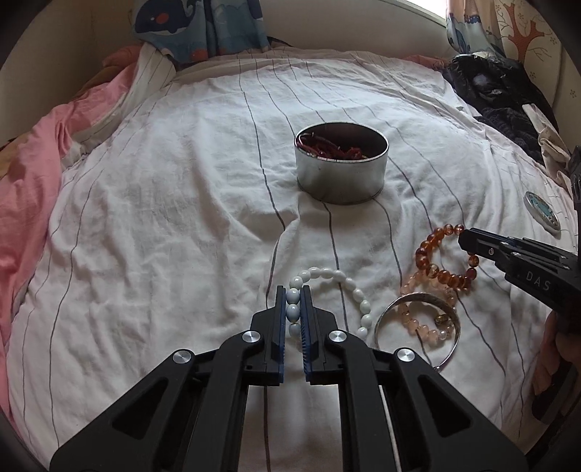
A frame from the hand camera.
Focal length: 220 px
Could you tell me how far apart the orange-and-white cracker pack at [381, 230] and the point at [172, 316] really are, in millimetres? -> This photo doesn't show any orange-and-white cracker pack.
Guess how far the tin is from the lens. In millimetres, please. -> It's about 194 millimeters away.
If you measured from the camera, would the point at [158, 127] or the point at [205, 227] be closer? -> The point at [205, 227] is closest.
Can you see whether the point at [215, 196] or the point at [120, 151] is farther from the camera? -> The point at [120, 151], by depth.
